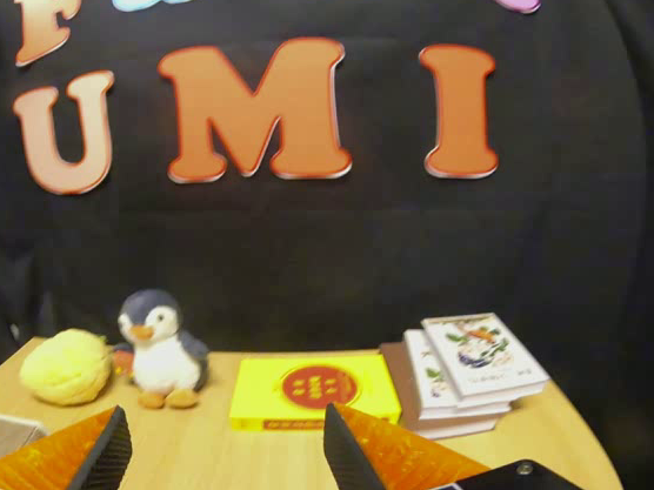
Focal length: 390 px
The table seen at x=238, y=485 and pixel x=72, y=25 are 1111 mm apart.
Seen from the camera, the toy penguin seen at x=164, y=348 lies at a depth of 563 mm.
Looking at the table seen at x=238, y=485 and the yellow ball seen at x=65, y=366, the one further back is the yellow ball.
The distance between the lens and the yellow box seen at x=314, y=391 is 562 mm.
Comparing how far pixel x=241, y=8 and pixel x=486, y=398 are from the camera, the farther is pixel x=241, y=8.
